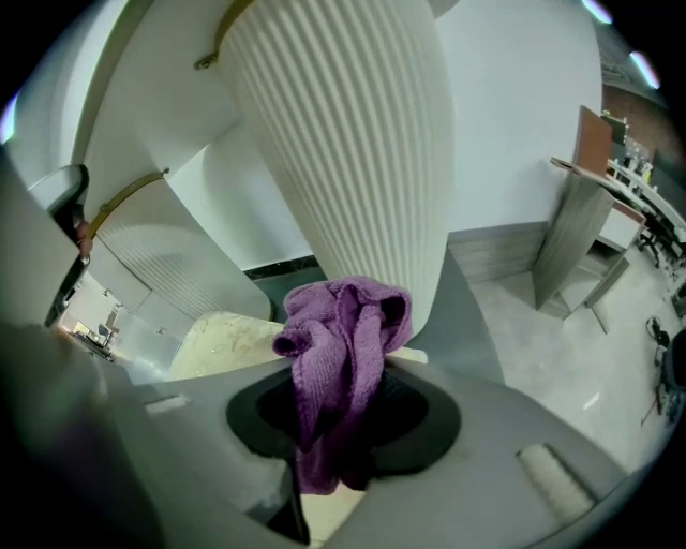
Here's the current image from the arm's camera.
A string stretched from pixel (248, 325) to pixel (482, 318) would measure 0.644m.
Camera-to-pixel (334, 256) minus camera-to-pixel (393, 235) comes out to 0.047m.
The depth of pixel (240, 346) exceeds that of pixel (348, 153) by 0.024m.
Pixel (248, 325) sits 0.171m from the camera.
